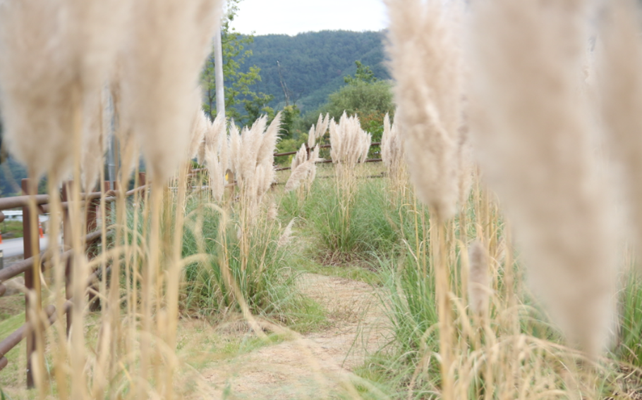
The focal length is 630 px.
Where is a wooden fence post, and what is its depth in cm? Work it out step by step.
Location: (29, 277)
Endpoints: (27, 179), (31, 387)
Apparent size = √((31 − 27)² + (387 − 179)²) = 208 px
Real size ≈ 125.3 cm
Depth = focal length × real size ÷ apparent size = 630 × 125.3 ÷ 208 = 379.5 cm
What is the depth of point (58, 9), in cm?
250.3
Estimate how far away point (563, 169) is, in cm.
228.5
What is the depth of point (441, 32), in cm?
265.3
